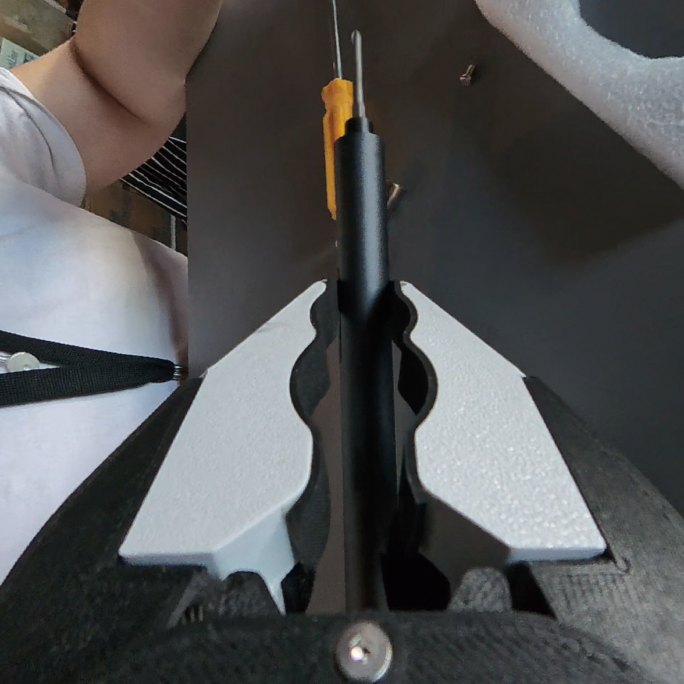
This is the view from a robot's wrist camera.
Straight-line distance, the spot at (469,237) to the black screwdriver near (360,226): 4.2 centimetres.
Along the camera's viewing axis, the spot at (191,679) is 5.1 centimetres out.
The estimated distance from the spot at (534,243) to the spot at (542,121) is 4.3 centimetres.
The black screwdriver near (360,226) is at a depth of 14.1 centimetres.
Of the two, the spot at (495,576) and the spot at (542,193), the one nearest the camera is the spot at (495,576).
